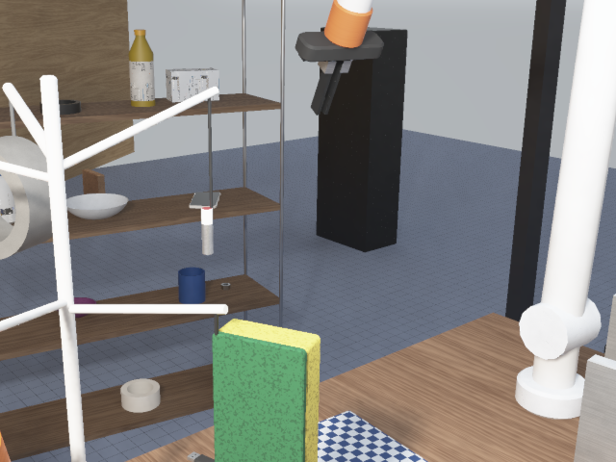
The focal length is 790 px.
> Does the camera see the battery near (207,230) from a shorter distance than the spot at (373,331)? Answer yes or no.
Yes
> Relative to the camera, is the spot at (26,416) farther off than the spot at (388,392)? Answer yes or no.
Yes
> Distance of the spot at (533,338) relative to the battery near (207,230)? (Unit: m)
0.50 m
